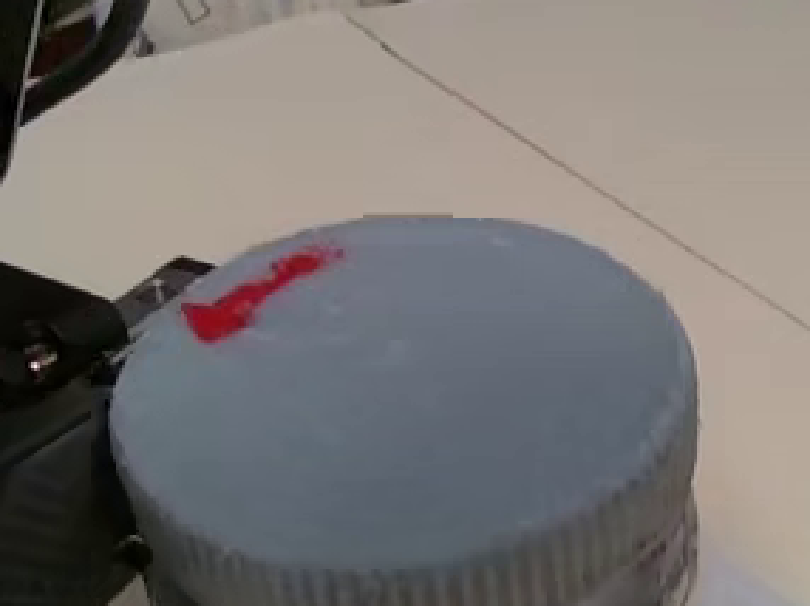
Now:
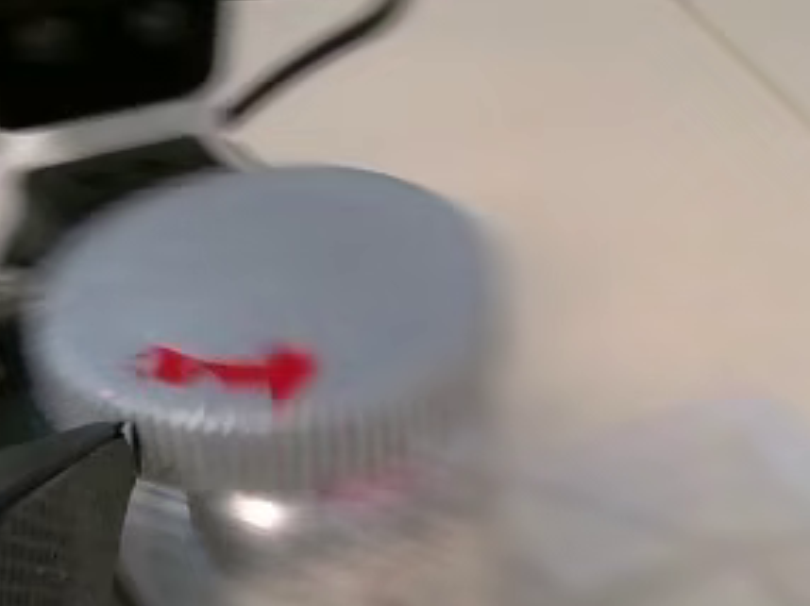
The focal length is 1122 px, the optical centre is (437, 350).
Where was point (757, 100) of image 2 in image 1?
[495, 150]
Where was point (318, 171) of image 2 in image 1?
moved
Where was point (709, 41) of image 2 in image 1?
[424, 90]
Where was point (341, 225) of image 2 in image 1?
moved
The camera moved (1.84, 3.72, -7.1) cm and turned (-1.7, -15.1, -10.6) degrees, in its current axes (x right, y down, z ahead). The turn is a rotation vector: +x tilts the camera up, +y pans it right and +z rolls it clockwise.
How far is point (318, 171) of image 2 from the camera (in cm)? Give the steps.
Match in image 1: it moved, so can't triangulate
Estimated depth ≈ 14.5 cm
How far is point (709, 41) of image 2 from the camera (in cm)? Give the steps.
Match in image 1: (424, 90)
Lens distortion: small
Corrected for the turn = (424, 90) rotated by (1.7, 15.1, 10.6) degrees = (780, 74)
Disparity in x = 780 - 709 = 71 px
Pixels from centre = 780 - 437 = 343 px
Depth = (focal length · move right - pixels from centre · move ahead) / disparity = (1122 · 1.84 - 343 · (-7.1)) / 71 = (2064.48 - (-2435.3)) / 71 = 4499.78 / 71 = 63.4 cm
